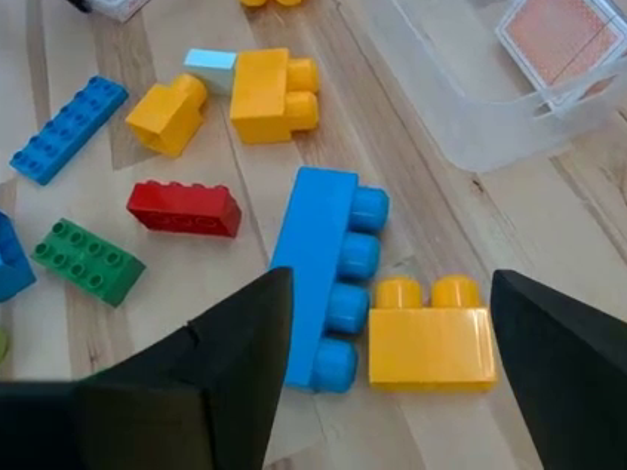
Q1. What size is the yellow brick near (165, 119) along its longest edge in inches? Leave out the unit.
A1. 2.4

Q2. I'd like to know the width of the yellow brick near (165, 119). Answer in inches. Leave out the unit.
A2. 1.6

Q3. In the real world, how long is the blue brick near (54, 146) in inches? Leave out the unit.
A3. 3.8

Q4. please estimate depth for the yellow brick near (165, 119)
Answer in inches. Leave out the unit.
A4. 13.2

